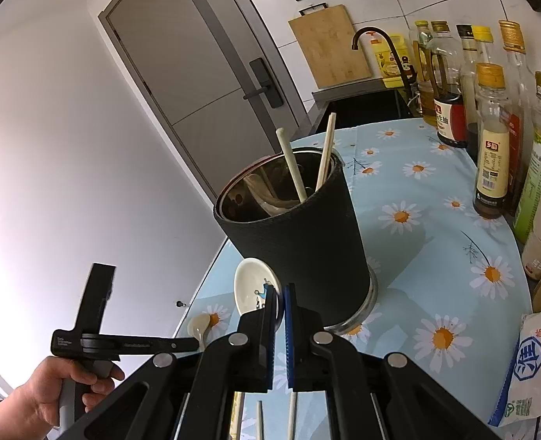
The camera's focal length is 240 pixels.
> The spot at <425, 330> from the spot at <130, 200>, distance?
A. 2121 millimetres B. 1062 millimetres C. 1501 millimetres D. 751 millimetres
C
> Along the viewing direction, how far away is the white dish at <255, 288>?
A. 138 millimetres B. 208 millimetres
A
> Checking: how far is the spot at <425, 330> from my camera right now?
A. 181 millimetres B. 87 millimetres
A
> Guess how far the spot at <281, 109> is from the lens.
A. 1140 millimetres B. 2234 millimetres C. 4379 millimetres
A
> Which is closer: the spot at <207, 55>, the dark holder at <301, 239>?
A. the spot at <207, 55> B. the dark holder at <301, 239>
B
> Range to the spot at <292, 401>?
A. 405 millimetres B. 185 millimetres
B
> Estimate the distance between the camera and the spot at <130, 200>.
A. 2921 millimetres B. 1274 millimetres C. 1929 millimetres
B
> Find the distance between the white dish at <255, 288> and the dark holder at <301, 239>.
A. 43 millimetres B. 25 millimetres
A
